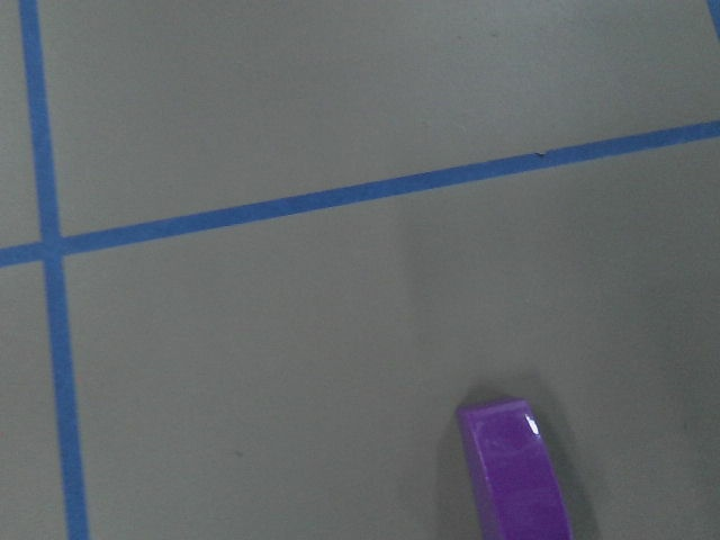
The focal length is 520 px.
Guess how far the spot at pixel (392, 199) is from the lens. Give it in cm. Round it. Write numbers in words.

twenty-nine centimetres

What is the Euclidean distance between the spot at pixel (392, 199) and the spot at pixel (362, 413) in cm? Round it. Write numbers in words.

twelve centimetres

For this image, determine the depth of the spot at pixel (362, 413). Give it in cm. Round it. Write numbers in words.

twenty-seven centimetres

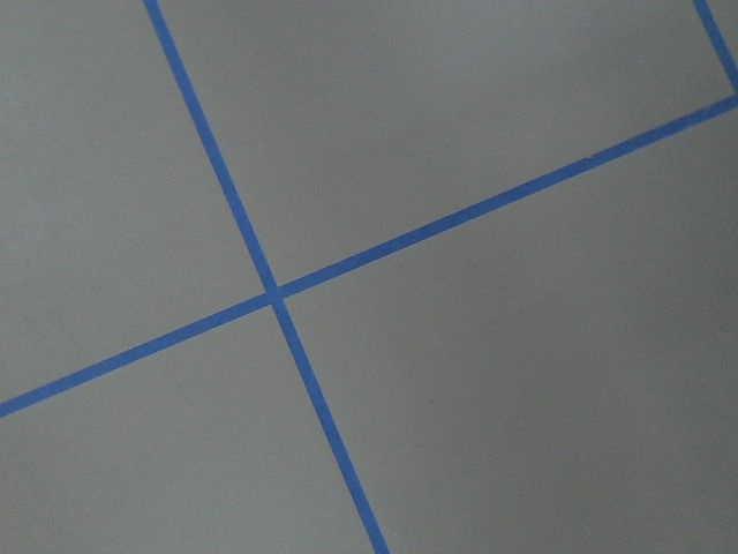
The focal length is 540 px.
Guess how far the spot at pixel (73, 133) is from the lens. Give it in cm. Round it. Write numbers in words.

forty-two centimetres

What is the Euclidean distance between the spot at pixel (616, 118) and the spot at pixel (616, 366) in cm? Round it. Write numbers in words.

nineteen centimetres

For this image, determine the depth of the spot at pixel (616, 118). Give it in cm. Round it. Write numbers in words.

forty-two centimetres

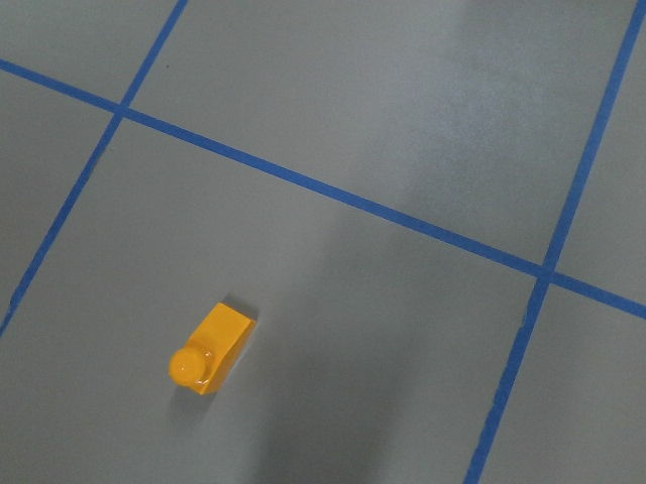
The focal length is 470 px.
Guess how far the spot at pixel (527, 293) is from the lens. Give it in cm. Round it. Write numbers in words.

thirty-seven centimetres

What is the Euclidean distance between the spot at pixel (255, 281) and the spot at pixel (527, 293) in cm? Round it. Write numbers in words.

twenty-two centimetres

For this image, determine the depth of the spot at pixel (446, 259). Give it in cm. Round it. Write numbers in words.

thirty-eight centimetres

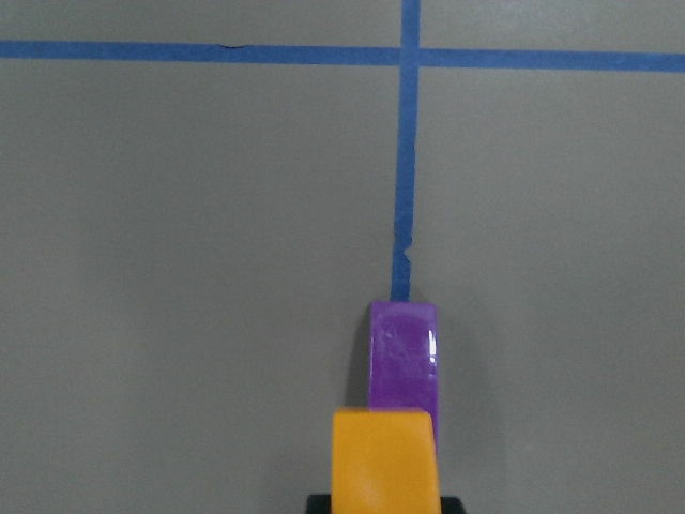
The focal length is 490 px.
Guess how far the spot at pixel (197, 192) is from the lens. Give it in cm. Round it. Write numbers in words.

twenty-seven centimetres

What is the Euclidean distance between the spot at pixel (536, 361) and the spot at pixel (336, 433) in cm? Round it. Write numbers in words.

fifteen centimetres

For this image, determine the depth of the spot at pixel (336, 433). Give it in cm. Round it. Write numbers in words.

sixteen centimetres

